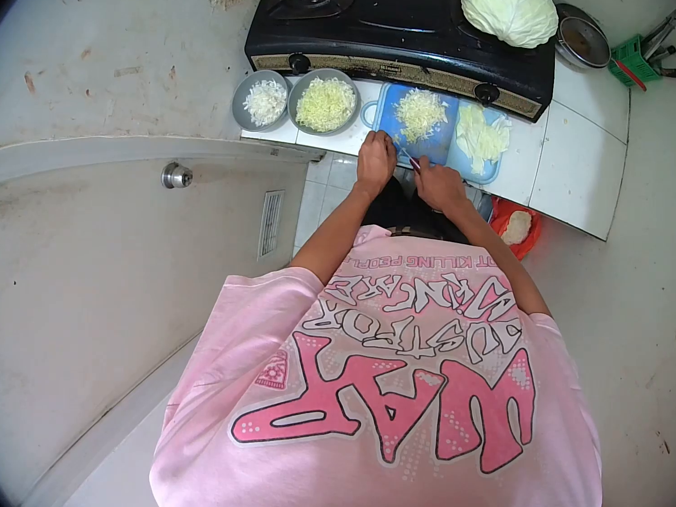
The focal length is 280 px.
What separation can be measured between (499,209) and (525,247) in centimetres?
19.5

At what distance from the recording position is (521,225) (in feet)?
3.203

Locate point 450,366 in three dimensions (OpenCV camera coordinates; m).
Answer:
(0.110, 0.112, 0.244)

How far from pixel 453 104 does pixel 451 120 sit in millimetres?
39

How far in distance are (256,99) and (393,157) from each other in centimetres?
37.6

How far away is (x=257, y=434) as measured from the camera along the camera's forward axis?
0.543ft

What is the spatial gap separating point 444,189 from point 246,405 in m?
0.472

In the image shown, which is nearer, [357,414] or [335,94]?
[357,414]

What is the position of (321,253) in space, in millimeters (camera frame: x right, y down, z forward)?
(-25, -1, 420)

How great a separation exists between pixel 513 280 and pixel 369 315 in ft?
0.760

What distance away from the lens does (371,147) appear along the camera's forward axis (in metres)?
0.524

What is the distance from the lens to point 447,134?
0.554 meters

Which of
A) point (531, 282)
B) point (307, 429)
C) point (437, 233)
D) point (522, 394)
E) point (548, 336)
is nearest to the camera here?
point (307, 429)

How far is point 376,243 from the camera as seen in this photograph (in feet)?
1.451

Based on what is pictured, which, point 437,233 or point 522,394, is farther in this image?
point 437,233

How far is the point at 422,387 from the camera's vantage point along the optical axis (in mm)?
218

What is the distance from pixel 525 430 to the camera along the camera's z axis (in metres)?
0.164

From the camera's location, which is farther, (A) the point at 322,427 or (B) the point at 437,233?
(B) the point at 437,233

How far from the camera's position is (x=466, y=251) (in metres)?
0.372

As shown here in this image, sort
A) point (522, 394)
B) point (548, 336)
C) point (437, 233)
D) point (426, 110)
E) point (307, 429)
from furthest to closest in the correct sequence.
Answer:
1. point (426, 110)
2. point (437, 233)
3. point (548, 336)
4. point (522, 394)
5. point (307, 429)

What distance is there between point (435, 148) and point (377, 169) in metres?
0.166

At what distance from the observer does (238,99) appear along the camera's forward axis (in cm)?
62.1

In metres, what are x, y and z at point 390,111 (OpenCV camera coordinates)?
(0.115, -0.325, 0.569)
